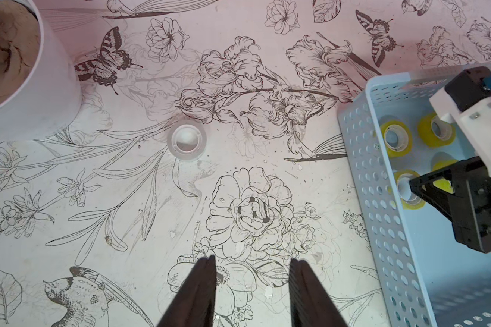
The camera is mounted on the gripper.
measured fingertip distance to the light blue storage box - 24.1cm
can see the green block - false
